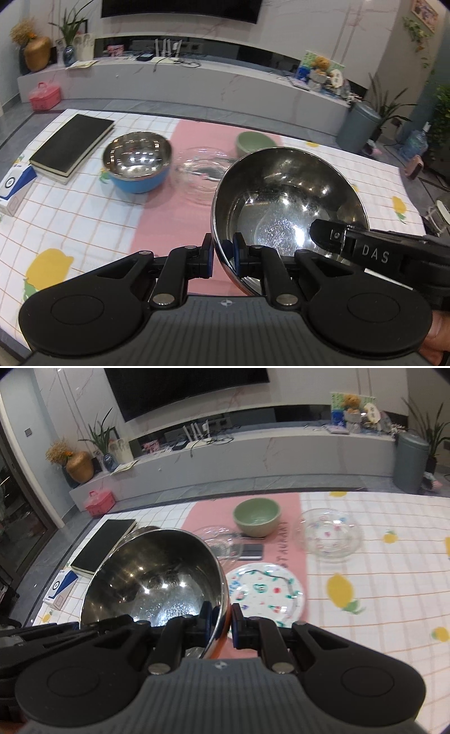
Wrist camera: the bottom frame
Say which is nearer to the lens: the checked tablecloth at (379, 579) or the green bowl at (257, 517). the checked tablecloth
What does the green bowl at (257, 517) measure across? 96 millimeters
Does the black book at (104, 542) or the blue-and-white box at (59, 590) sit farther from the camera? the black book
